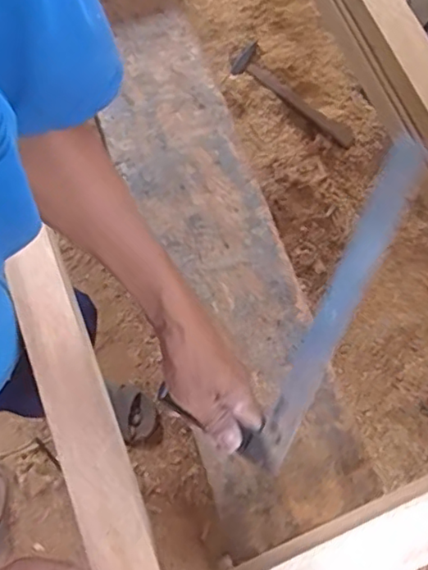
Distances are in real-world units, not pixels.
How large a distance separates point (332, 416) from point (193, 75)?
1.615 feet

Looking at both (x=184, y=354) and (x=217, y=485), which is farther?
(x=217, y=485)

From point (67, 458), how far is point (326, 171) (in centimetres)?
79.7

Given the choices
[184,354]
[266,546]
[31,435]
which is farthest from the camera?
[31,435]

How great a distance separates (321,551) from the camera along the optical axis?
551mm

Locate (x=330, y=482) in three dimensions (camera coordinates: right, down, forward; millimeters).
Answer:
(130, 220, 663)

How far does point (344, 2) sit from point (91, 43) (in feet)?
1.699

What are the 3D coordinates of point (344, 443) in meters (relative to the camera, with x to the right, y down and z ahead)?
(0.149, 0.180, 0.676)

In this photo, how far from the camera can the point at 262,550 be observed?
25.15 inches

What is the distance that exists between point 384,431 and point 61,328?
0.751 metres

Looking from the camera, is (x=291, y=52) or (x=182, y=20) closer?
(x=182, y=20)

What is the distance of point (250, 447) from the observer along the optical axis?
519 millimetres

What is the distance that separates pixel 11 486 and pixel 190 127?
0.837 m

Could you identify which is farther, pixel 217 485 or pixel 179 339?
pixel 217 485

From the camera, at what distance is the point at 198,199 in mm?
762

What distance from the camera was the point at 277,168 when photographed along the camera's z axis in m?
1.116

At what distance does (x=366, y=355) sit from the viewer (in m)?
1.108

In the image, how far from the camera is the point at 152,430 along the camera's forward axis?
126.8cm

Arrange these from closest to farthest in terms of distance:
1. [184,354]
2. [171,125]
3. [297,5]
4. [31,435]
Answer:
[184,354]
[171,125]
[297,5]
[31,435]

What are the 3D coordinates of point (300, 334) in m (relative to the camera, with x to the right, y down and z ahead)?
(0.105, 0.059, 0.714)

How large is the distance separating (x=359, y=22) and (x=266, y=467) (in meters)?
0.581

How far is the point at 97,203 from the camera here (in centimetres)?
47.6

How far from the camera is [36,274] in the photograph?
24.12 inches
